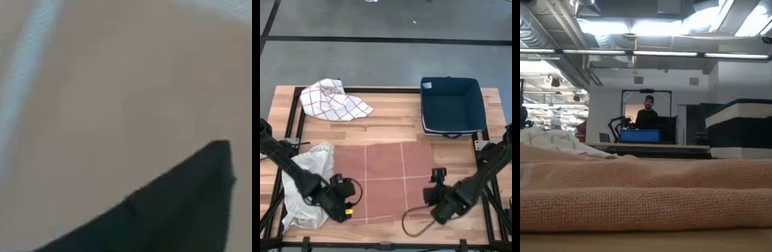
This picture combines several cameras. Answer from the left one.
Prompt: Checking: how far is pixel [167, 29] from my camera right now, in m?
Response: 0.17 m or so.

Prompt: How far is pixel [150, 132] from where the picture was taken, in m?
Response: I'd say 0.17 m.

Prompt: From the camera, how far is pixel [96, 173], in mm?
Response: Roughly 172 mm from the viewpoint.

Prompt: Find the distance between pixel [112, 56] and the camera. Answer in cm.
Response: Maybe 17 cm.

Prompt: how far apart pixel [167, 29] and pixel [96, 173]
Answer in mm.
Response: 54 mm

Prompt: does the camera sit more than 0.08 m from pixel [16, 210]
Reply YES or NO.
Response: YES

